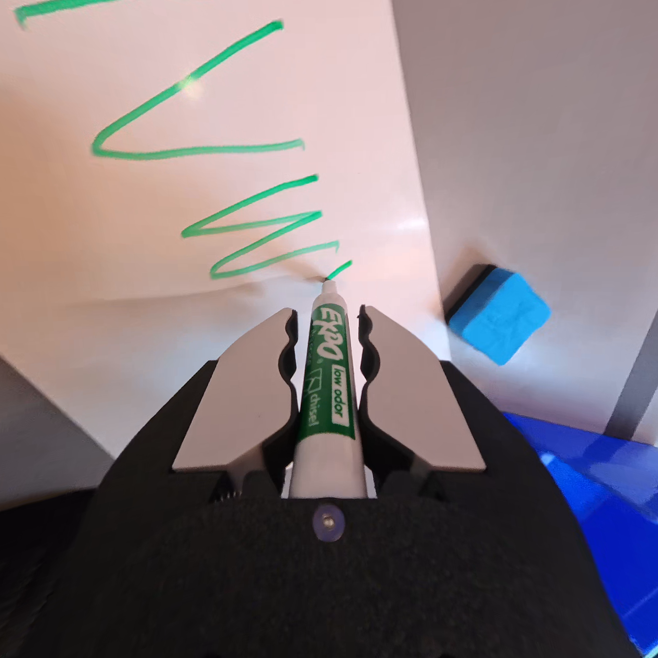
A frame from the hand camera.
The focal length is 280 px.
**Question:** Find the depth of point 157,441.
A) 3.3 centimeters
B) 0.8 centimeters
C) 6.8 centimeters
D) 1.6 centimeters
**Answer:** C)

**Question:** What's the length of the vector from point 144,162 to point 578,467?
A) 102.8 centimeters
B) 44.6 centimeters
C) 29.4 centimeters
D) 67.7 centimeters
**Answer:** C)

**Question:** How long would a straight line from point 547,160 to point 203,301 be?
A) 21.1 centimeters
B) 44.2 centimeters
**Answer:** A)

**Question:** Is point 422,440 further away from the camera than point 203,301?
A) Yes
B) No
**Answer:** B)

